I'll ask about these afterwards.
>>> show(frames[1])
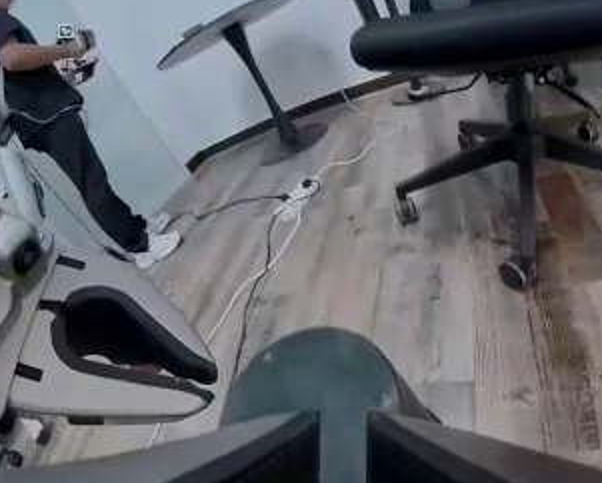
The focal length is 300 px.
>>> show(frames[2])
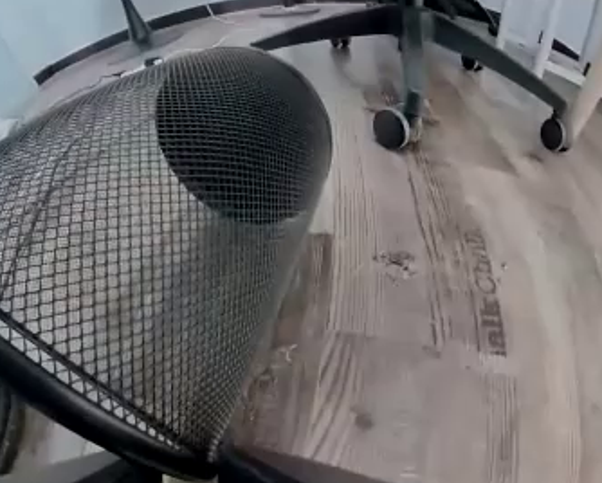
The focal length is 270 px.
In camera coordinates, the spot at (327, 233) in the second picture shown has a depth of 339 mm.
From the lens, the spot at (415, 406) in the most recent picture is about 219 mm away.
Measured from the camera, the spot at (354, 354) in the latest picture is 247 mm away.
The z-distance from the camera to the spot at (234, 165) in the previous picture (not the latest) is 2015 mm.
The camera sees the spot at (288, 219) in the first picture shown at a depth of 1111 mm.
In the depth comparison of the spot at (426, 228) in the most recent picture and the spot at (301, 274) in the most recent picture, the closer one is the spot at (301, 274) in the most recent picture.
